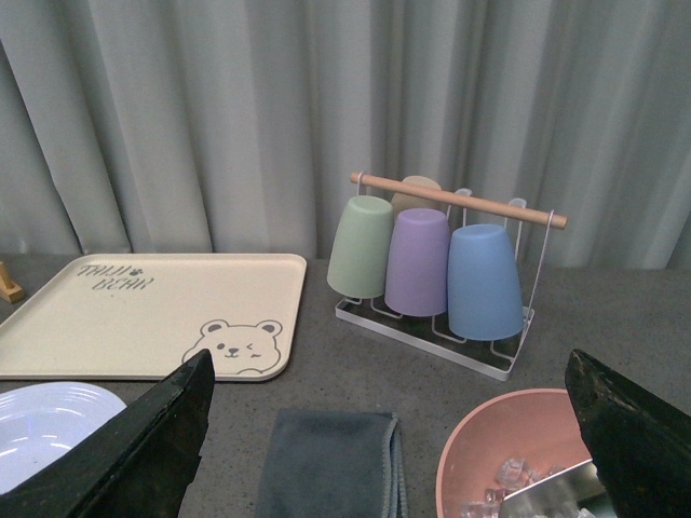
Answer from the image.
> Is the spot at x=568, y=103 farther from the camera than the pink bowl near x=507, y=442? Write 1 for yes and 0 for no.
1
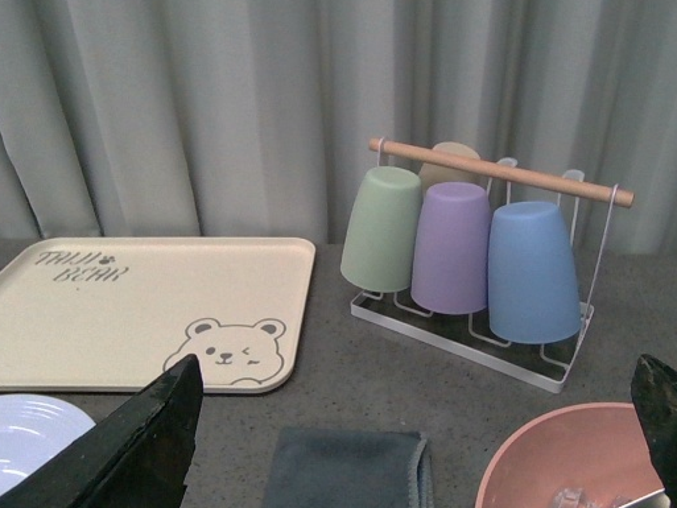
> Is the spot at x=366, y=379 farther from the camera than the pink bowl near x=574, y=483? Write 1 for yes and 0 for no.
1
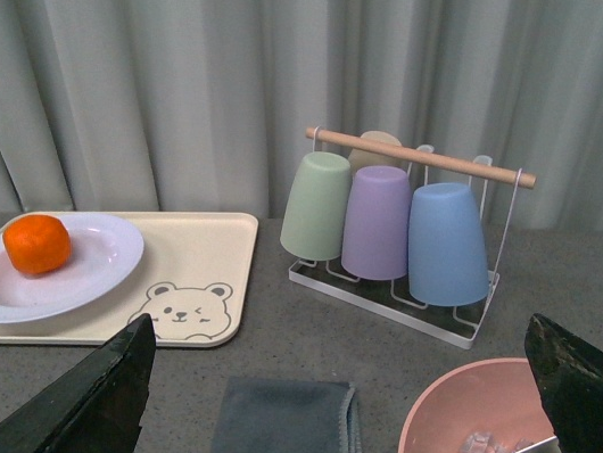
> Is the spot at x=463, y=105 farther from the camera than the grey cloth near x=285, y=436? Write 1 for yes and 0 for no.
1
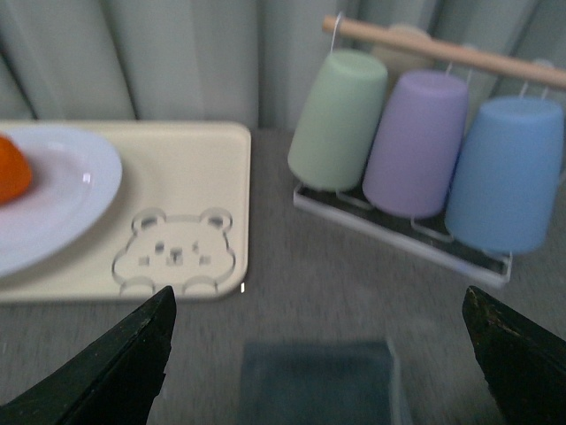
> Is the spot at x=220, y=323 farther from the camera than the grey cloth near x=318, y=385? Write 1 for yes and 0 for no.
1
